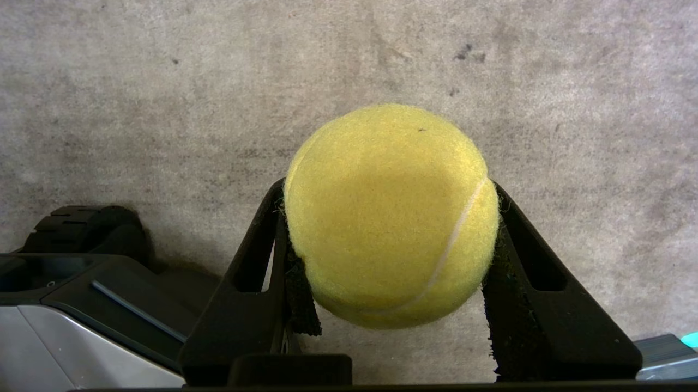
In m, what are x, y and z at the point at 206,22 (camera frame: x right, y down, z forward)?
(-0.159, -0.196, 0.403)

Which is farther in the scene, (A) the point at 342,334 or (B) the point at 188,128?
(A) the point at 342,334

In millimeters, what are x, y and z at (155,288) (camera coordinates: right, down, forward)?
(-163, 79, 303)

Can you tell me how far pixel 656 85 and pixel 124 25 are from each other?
2.040ft

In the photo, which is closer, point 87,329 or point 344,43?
point 87,329

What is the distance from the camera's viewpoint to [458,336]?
50.7cm

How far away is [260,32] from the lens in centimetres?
40.4

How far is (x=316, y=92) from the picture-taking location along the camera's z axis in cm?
42.3

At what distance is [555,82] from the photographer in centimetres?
41.2

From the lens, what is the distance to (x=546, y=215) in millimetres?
462

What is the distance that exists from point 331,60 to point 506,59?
202 millimetres

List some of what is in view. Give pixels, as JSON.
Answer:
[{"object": "fuzzy yellow-green tennis ball", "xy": [390, 215]}]

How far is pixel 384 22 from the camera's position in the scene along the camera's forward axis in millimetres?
398

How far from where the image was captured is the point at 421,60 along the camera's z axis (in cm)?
40.9

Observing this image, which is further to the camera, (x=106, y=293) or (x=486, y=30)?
(x=486, y=30)

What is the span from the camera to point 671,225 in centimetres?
46.4

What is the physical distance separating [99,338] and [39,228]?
208mm

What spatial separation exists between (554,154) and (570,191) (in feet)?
0.187
